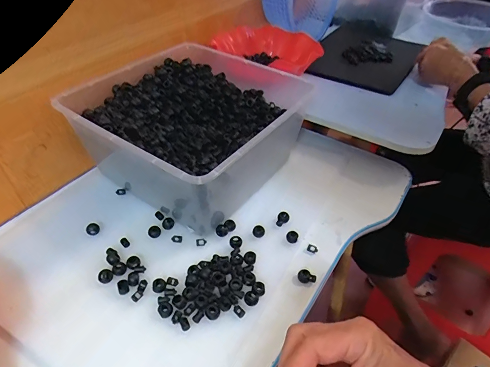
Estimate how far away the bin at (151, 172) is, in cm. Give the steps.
Edges: (59, 94), (242, 205)
Real size ≈ 35.6 cm
Apparent size = √((242 - 59)² + (205 - 94)²) = 214 px
Focal length ≈ 340 px
Depth = focal length × real size / apparent size = 340 × 35.6 / 214 = 56.6 cm
